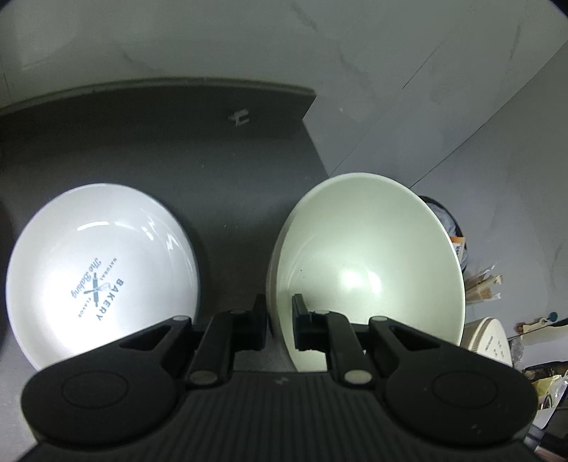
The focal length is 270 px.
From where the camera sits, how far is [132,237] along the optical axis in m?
0.201

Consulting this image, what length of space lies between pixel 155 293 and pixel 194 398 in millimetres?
164

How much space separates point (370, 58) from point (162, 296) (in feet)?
1.261

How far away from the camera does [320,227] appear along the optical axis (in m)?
0.184

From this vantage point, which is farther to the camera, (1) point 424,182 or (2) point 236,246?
(1) point 424,182

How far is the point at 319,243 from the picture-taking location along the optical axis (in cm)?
19.3

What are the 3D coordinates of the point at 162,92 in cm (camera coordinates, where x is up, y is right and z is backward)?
(16.6, -13.5, -25.1)

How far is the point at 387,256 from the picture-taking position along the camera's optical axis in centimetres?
19.9

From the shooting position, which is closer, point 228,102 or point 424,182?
point 228,102

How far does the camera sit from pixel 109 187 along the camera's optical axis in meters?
0.191

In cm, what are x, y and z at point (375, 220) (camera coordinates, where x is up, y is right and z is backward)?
(1.2, 7.0, -18.8)

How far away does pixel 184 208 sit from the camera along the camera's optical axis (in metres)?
0.246

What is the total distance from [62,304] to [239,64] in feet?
1.022

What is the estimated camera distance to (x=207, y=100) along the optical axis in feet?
0.931

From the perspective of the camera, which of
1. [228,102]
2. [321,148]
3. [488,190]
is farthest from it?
[488,190]

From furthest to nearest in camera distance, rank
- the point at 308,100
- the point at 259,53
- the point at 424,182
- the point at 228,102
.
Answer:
the point at 424,182, the point at 308,100, the point at 228,102, the point at 259,53

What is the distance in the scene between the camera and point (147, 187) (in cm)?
23.9

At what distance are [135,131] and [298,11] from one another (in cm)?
23.1

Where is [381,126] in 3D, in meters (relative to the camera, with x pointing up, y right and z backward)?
(0.215, 0.196, -0.457)

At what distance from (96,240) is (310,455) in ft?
0.747

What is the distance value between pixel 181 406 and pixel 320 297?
16.1 centimetres

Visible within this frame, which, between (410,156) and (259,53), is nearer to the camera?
(259,53)

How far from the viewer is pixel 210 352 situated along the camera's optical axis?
7.1cm
